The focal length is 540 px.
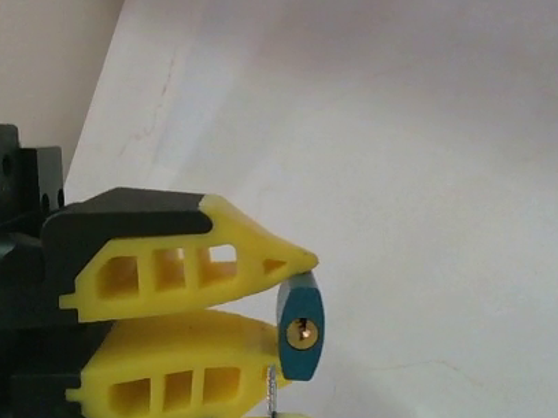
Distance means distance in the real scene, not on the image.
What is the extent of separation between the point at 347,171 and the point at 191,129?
0.191 m

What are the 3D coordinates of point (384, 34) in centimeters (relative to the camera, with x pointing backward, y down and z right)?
(-29.3, -9.2, 5.6)

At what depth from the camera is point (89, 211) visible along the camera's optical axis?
0.120 metres

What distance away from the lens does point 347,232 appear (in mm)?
280

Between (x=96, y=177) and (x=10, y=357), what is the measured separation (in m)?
0.492

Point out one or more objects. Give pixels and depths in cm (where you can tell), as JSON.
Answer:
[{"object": "padlock", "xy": [302, 328], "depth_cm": 13.2}, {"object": "key", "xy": [272, 392]}]

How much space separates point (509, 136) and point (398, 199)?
0.057 m

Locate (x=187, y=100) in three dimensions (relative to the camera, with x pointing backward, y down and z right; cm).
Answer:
(-46.0, -9.0, -7.7)

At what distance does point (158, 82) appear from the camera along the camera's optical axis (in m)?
0.514

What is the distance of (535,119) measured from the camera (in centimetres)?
21.6

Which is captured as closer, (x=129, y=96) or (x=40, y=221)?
(x=40, y=221)

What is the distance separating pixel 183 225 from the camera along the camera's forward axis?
0.128 metres

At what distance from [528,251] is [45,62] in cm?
63.1

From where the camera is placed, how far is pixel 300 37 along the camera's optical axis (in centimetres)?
35.2

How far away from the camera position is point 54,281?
4.62 inches

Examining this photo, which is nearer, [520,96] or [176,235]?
[176,235]

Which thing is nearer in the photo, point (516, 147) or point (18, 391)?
point (18, 391)

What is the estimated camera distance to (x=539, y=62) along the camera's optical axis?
221 millimetres
